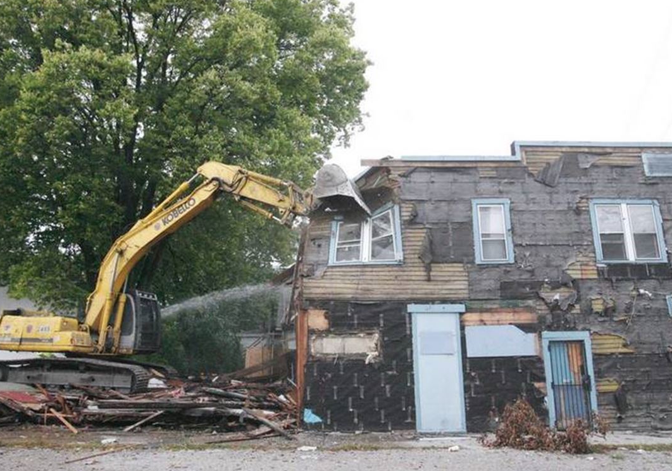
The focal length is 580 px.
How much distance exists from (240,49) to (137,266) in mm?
8094

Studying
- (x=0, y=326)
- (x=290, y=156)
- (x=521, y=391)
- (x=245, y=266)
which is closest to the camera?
(x=521, y=391)

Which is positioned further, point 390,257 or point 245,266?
point 245,266

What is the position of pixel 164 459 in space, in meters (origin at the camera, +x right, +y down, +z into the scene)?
(-2.58, 3.37, 8.69)

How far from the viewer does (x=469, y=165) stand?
13.2m

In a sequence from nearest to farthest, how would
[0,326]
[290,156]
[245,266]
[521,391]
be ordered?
1. [521,391]
2. [0,326]
3. [290,156]
4. [245,266]

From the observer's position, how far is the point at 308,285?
40.0 feet

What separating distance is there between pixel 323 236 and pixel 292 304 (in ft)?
10.4

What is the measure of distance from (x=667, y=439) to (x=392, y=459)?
5.79 meters

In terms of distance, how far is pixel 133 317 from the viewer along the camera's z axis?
47.0ft

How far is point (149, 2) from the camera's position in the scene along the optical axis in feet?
53.6

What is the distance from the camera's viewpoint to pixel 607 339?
40.3 feet

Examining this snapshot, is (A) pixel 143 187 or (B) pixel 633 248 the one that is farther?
(A) pixel 143 187

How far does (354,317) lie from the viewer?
12.1 metres

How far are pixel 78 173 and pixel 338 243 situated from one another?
8456 millimetres

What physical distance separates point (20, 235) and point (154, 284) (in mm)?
5336

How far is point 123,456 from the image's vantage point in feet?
29.2

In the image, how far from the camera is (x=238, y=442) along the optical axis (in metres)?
10.2

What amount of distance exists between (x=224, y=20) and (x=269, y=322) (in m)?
14.8

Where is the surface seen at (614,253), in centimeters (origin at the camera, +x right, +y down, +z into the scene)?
(615, 40, 1282)

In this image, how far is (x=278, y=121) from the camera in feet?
60.5

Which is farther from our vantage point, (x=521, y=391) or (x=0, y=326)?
(x=0, y=326)

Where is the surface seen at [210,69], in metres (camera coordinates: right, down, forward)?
(-3.67, -4.83, 16.96)
